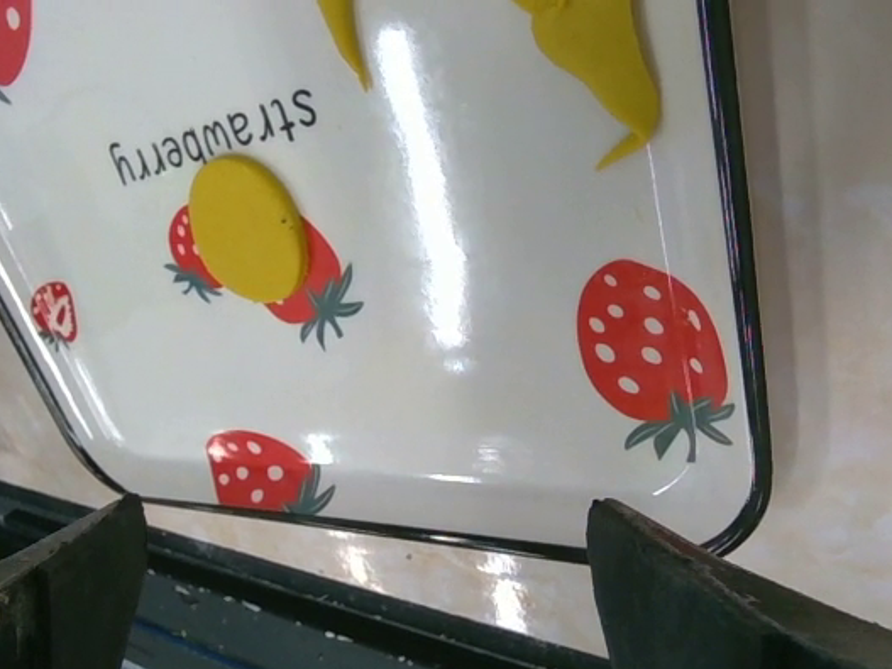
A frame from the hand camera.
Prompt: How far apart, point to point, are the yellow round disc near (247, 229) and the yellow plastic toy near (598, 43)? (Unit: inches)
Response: 5.5 in.

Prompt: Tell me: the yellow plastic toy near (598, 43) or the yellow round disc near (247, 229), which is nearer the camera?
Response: The yellow plastic toy.

